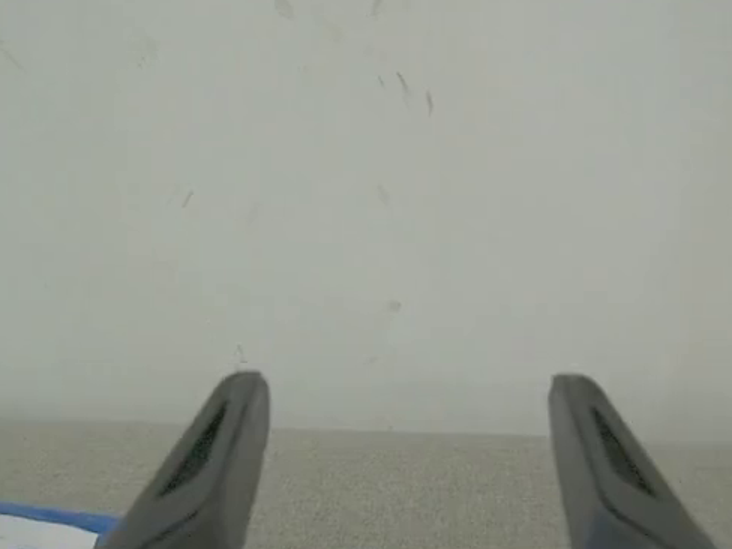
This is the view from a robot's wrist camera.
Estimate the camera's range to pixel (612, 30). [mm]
485
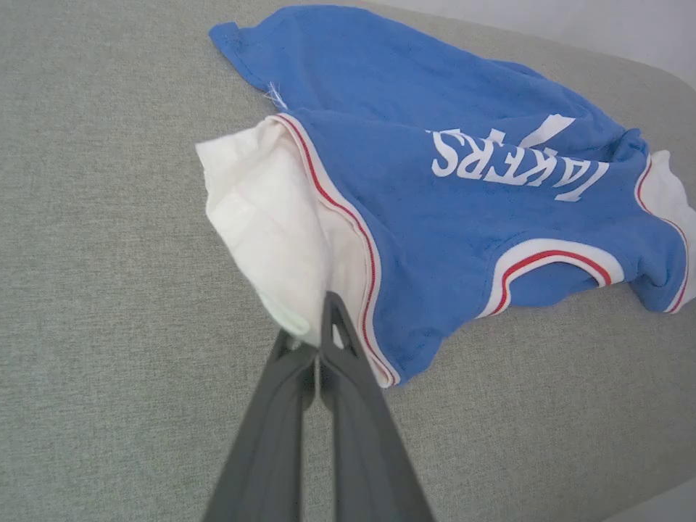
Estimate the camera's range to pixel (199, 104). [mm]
244
